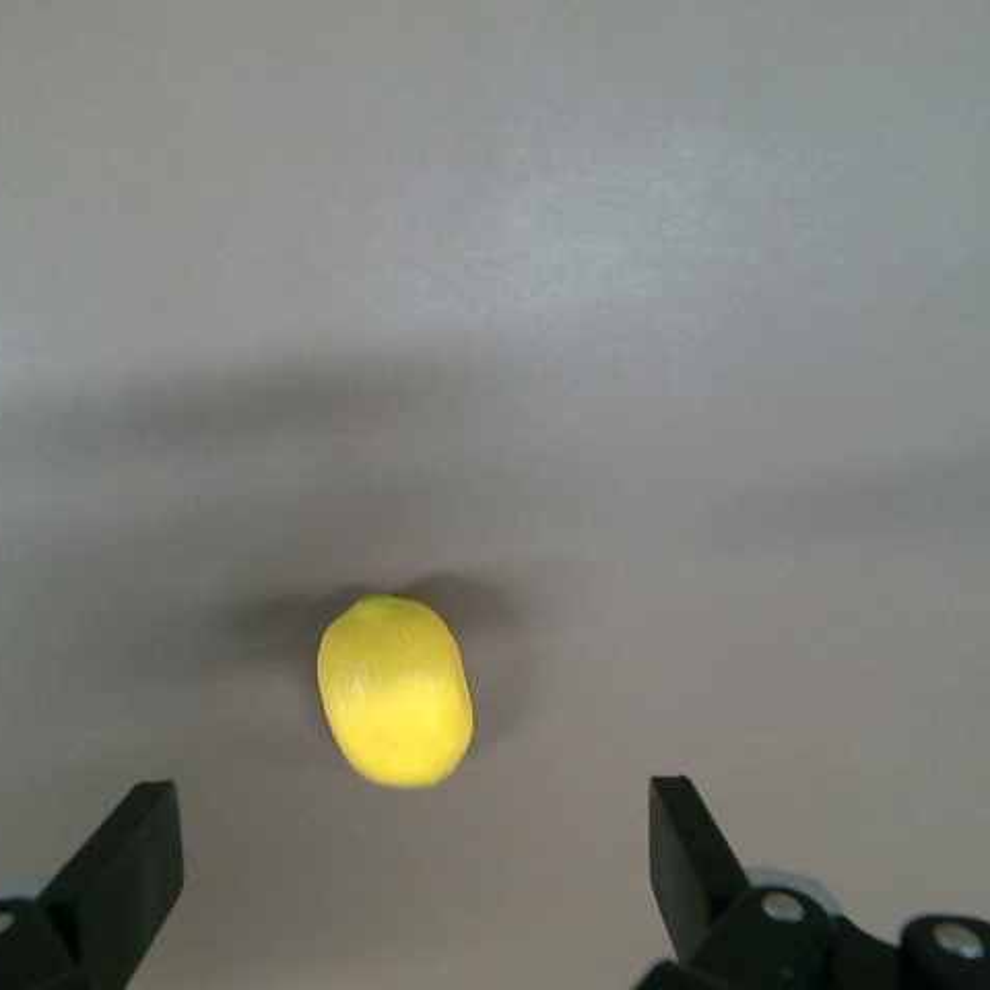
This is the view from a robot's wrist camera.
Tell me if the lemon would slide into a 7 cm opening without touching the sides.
yes

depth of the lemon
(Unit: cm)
roughly 31.0 cm

